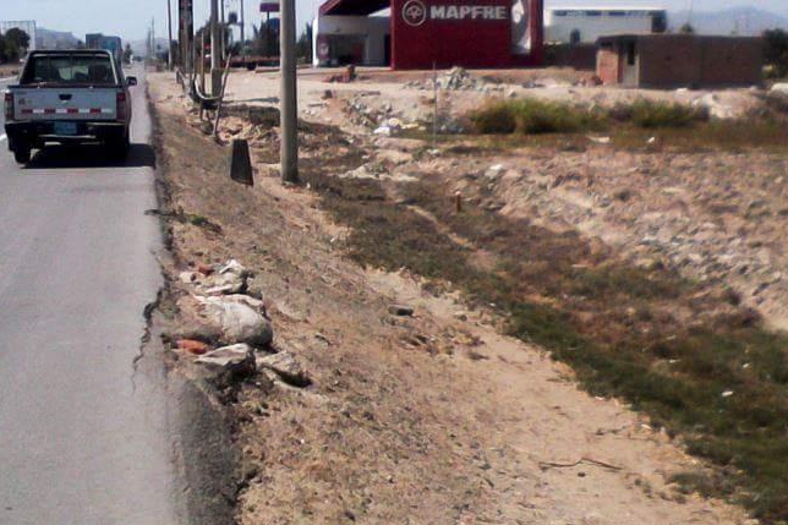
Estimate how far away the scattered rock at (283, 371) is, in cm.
805.5
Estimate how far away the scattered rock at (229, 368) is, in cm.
750.8
